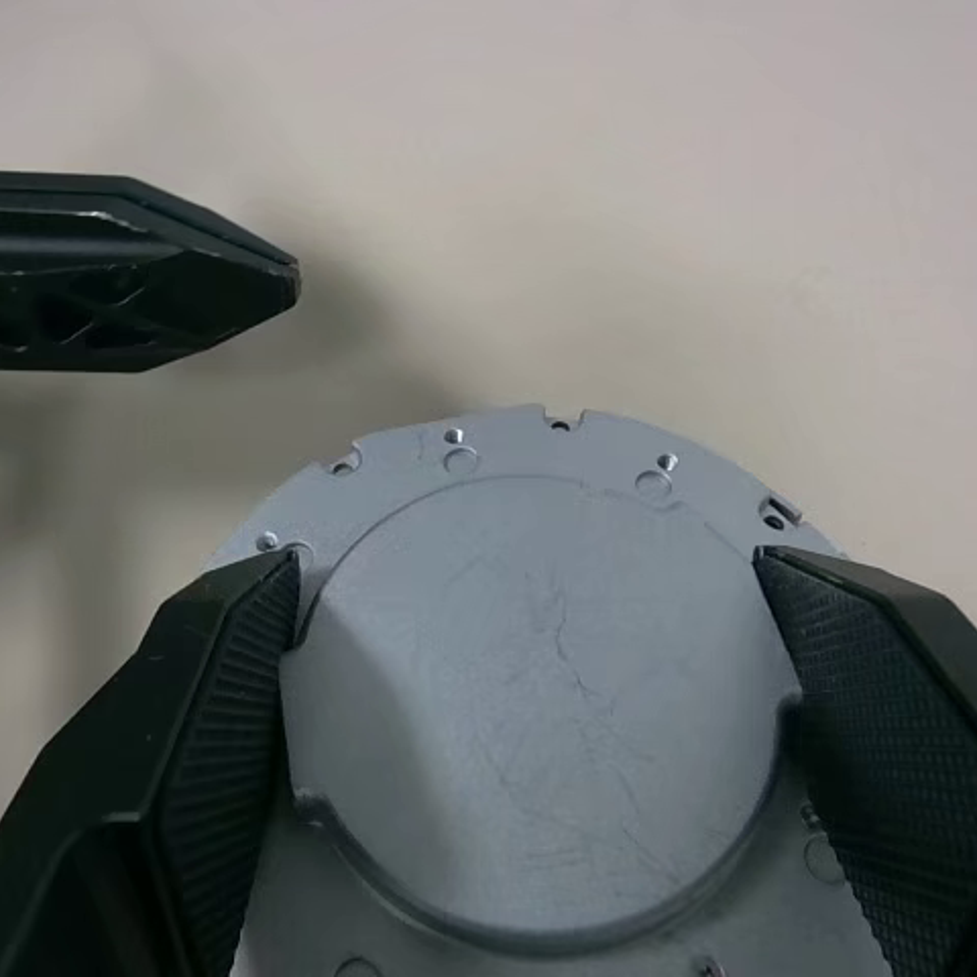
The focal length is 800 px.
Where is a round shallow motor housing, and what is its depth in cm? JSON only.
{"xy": [536, 680], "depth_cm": 8.9}
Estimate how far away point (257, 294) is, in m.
0.131
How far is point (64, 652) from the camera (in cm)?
14.9
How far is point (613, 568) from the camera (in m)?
0.097
